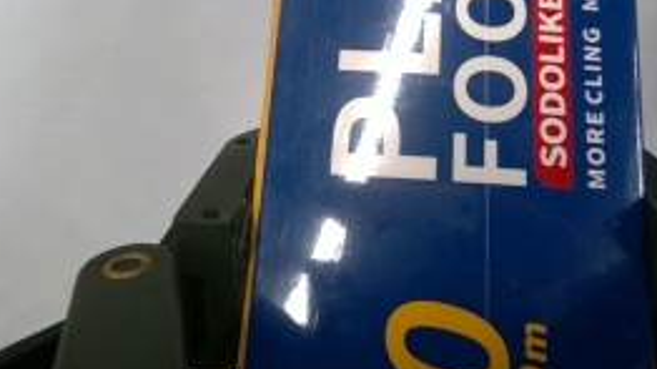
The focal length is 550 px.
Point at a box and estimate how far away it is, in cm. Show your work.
Position in the image: (450, 330)
Edges: (259, 158), (640, 158)
Apparent span = 640 - 259 = 381 px
True span: about 5.2 cm
Distance = focal length * true span / apparent span = 550 * 5.2 / 381 = 7.5 cm
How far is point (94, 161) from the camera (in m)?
0.223
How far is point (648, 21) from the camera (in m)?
0.272
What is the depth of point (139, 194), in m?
0.222
